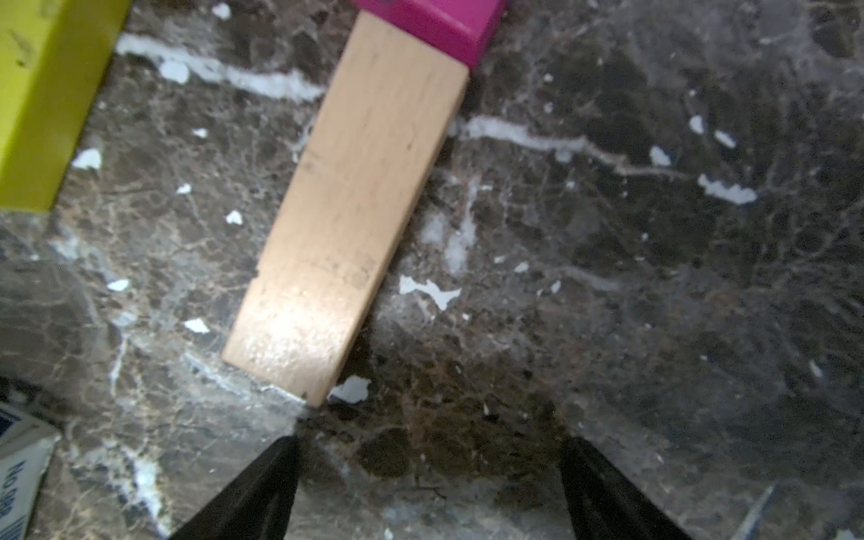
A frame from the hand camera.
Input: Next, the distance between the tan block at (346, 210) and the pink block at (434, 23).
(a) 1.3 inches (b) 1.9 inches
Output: (b) 1.9 inches
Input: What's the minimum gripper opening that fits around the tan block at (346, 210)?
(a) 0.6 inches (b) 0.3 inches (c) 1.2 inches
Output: (c) 1.2 inches
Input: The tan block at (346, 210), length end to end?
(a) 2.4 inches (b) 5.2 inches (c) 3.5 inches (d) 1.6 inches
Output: (c) 3.5 inches
